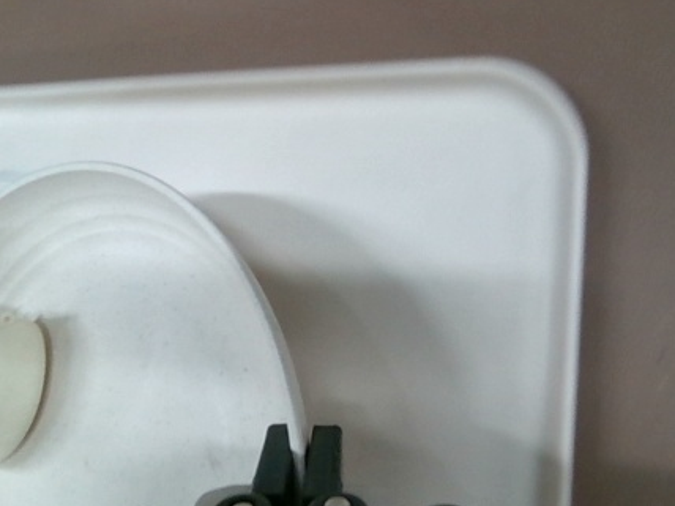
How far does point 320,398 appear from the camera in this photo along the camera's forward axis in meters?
0.204

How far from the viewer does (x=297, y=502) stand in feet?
0.445

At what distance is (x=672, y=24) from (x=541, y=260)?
0.274 ft

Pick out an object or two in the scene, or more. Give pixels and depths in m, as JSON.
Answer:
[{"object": "tray", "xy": [467, 205], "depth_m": 0.193}, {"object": "plate", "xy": [136, 312], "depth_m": 0.204}]

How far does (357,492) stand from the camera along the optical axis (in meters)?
0.196

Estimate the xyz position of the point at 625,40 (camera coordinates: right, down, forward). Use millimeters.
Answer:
(90, -67, 187)

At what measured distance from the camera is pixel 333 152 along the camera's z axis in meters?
0.214

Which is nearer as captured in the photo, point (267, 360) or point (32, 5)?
point (267, 360)

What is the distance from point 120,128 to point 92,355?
0.316ft

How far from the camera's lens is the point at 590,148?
7.37 inches

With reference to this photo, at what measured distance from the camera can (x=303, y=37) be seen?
0.750 ft

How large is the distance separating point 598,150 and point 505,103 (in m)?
0.032

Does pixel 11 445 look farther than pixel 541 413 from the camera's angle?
Yes

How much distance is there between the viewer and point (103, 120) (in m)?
0.257

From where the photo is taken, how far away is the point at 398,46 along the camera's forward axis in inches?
8.43

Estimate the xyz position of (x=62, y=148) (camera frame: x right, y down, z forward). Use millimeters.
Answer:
(-119, -45, 263)

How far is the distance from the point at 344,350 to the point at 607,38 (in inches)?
5.15

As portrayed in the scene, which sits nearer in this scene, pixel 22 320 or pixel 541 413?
pixel 541 413
